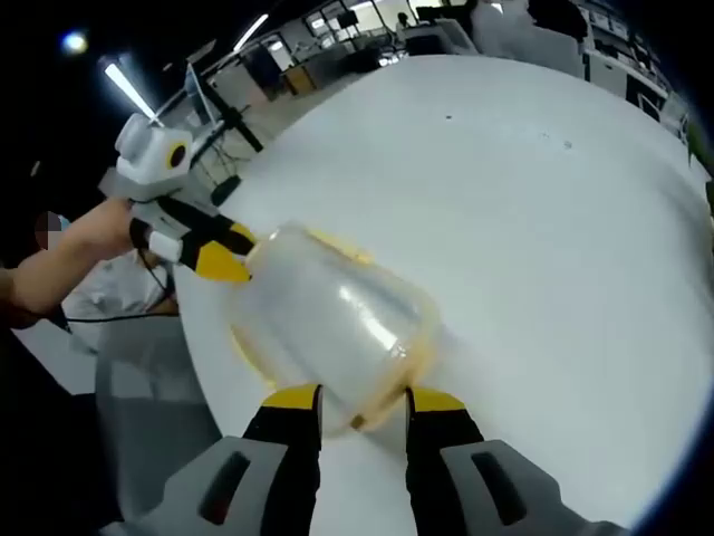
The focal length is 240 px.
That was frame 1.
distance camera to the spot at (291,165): 0.44 m
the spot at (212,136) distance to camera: 0.51 m
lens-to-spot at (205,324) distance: 0.32 m
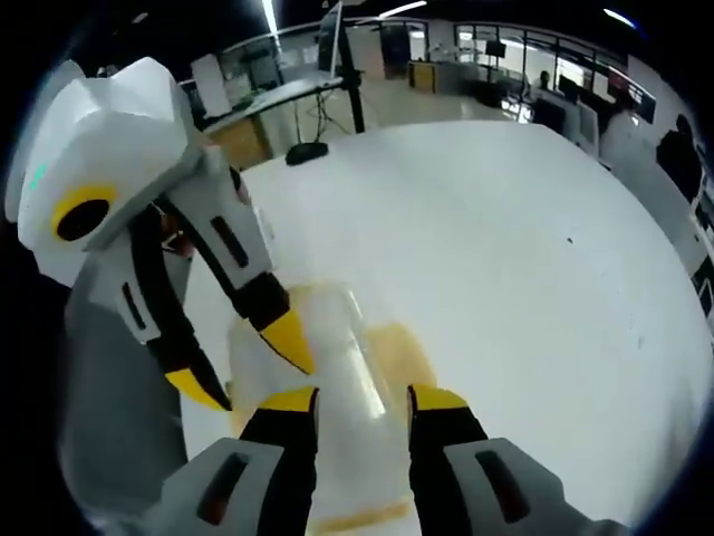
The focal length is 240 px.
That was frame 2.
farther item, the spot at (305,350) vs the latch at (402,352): The latch at (402,352)
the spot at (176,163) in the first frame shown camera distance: 0.16 m
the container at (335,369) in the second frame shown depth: 0.22 m
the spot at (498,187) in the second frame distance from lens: 0.35 m
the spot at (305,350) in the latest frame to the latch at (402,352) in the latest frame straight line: 0.12 m
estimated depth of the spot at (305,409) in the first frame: 0.08 m
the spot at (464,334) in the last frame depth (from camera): 0.22 m
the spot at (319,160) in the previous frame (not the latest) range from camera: 0.40 m
